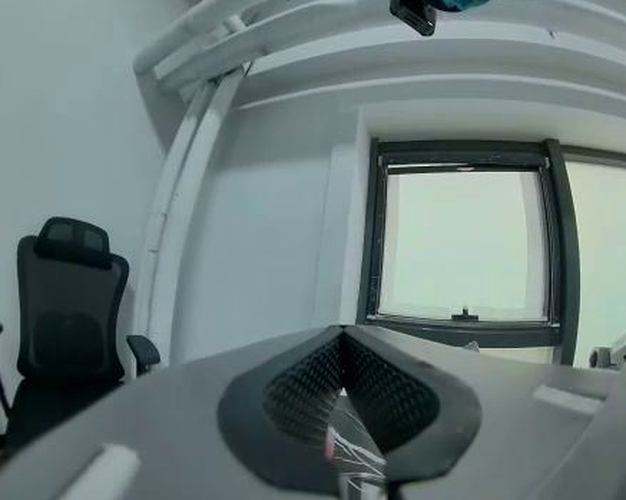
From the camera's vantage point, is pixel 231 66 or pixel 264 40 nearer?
pixel 264 40

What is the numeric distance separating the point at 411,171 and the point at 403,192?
0.377 feet

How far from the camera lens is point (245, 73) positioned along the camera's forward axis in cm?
92.6

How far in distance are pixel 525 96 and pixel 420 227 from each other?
0.73 metres

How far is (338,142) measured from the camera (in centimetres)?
76.7

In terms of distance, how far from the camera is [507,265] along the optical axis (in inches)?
29.17

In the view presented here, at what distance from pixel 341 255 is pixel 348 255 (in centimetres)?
4.6

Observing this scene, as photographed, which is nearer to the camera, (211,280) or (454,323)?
(454,323)

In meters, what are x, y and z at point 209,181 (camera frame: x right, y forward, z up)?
(-0.562, 1.085, 0.356)

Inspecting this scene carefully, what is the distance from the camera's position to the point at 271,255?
842mm

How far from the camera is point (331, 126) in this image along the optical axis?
81.7 cm

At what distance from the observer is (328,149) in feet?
2.64

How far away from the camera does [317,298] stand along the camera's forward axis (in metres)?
0.71

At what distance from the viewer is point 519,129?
2.036 ft

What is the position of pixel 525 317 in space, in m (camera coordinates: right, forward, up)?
(0.913, 0.682, -0.334)

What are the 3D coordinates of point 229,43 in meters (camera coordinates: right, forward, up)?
(-0.406, 0.689, 0.894)

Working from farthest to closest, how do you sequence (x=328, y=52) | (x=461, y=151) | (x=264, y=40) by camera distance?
(x=461, y=151) → (x=328, y=52) → (x=264, y=40)

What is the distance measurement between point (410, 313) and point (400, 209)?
0.49 meters

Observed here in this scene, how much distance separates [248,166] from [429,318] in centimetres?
108.0

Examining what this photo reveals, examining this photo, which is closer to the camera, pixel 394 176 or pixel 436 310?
pixel 436 310

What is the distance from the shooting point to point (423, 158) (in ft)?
2.92

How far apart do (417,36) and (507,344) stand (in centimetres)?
133.9

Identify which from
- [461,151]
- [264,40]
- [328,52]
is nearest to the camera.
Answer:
[264,40]
